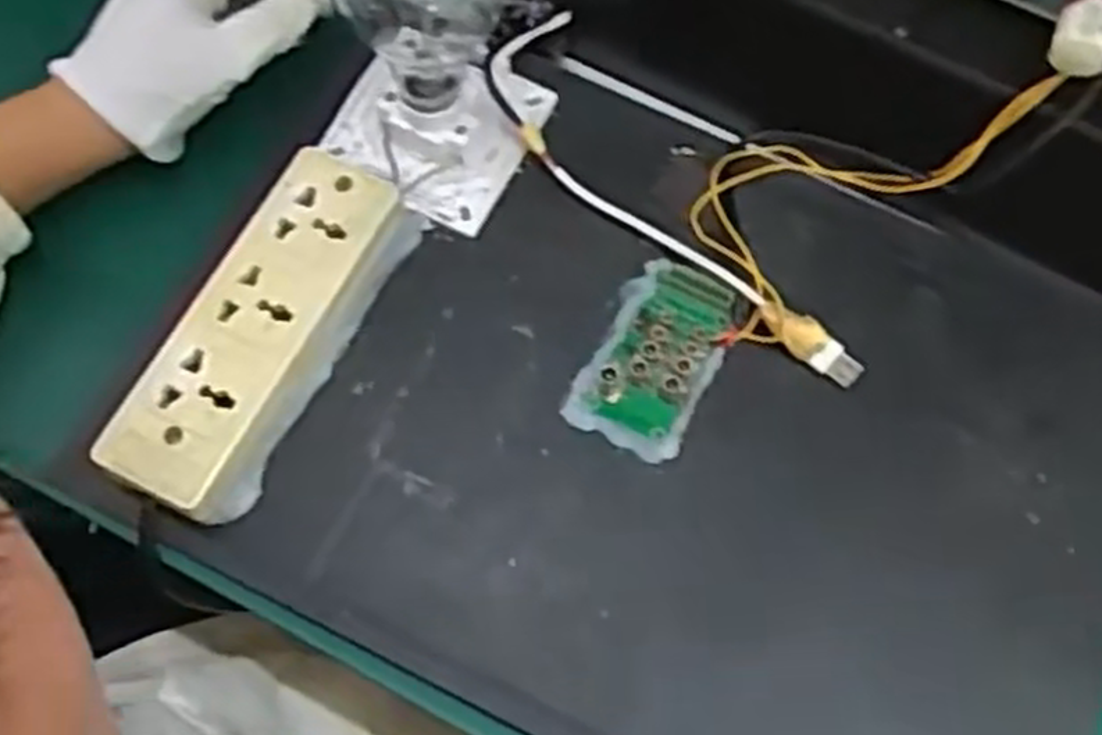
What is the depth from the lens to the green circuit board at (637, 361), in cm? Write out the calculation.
Edge pixels: (698, 272), (613, 445)
True size across the view ≈ 8.6 cm
Apparent size = sqrt((698 - 613)^2 + (445 - 272)^2) = 193 px
Focal length ≈ 1090 px
Distance from the camera = focal length * true size / apparent size = 1090 * 8.6 / 193 = 48.6 cm
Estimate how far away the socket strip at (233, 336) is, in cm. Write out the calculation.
Edge pixels: (375, 175), (156, 501)
True size across the view ≈ 17.1 cm
Apparent size = sqrt((375 - 156)^2 + (501 - 175)^2) = 393 px
Distance from the camera = focal length * true size / apparent size = 1090 * 17.1 / 393 = 47.4 cm
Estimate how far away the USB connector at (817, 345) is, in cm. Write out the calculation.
Edge pixels: (764, 303), (851, 385)
True size across the view ≈ 5.4 cm
Apparent size = sqrt((851 - 764)^2 + (385 - 303)^2) = 120 px
Distance from the camera = focal length * true size / apparent size = 1090 * 5.4 / 120 = 49.0 cm
